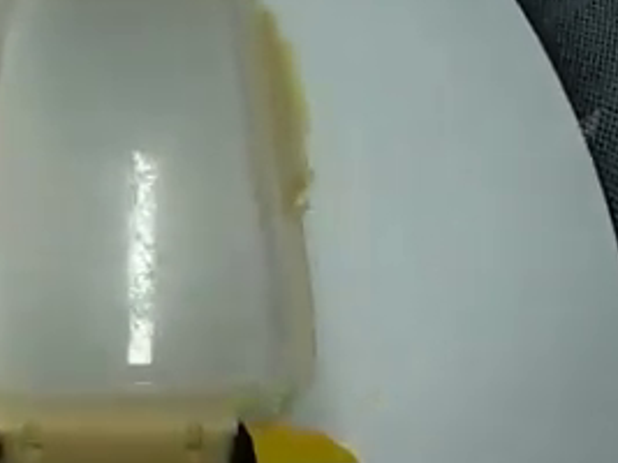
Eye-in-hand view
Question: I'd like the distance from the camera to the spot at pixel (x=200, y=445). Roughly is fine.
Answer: Measured from the camera, the spot at pixel (x=200, y=445) is 11 centimetres away.

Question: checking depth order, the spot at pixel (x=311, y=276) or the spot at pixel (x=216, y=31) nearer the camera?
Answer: Of the spot at pixel (x=311, y=276) and the spot at pixel (x=216, y=31), the shallower in depth is the spot at pixel (x=311, y=276).

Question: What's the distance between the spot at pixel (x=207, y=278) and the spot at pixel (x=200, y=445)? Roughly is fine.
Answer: A string stretched from the spot at pixel (x=207, y=278) to the spot at pixel (x=200, y=445) would measure 5 centimetres.

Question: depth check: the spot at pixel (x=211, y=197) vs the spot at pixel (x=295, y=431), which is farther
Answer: When the spot at pixel (x=211, y=197) and the spot at pixel (x=295, y=431) are compared by camera distance, the farther is the spot at pixel (x=211, y=197).

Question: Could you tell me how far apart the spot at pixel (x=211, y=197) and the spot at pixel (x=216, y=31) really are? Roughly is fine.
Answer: From the spot at pixel (x=211, y=197) to the spot at pixel (x=216, y=31) it is 7 centimetres.

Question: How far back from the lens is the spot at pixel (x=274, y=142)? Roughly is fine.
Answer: The camera's distance to the spot at pixel (x=274, y=142) comes out to 16 centimetres.

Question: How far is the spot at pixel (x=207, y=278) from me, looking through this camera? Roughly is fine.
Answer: Seen from the camera, the spot at pixel (x=207, y=278) lies at a depth of 14 centimetres.

